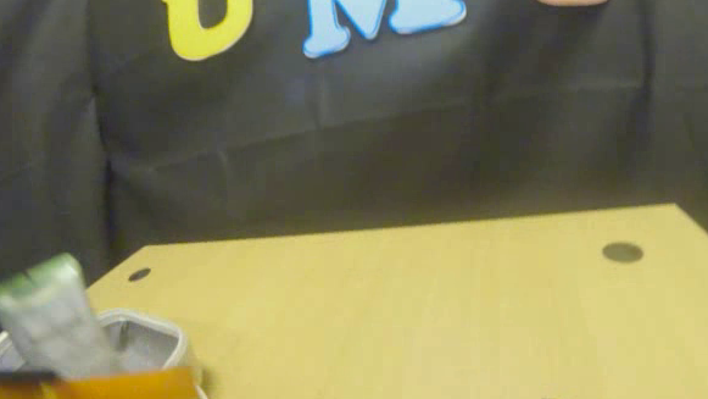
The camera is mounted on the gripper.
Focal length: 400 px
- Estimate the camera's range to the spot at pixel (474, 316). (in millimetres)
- 348 mm.
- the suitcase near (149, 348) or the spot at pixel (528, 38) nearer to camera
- The suitcase near (149, 348).
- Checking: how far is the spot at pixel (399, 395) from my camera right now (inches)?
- 11 in.
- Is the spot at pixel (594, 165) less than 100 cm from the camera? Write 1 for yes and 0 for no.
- 1
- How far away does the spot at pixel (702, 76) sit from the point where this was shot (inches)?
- 17 in.
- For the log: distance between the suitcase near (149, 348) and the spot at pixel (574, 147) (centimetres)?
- 70 cm.
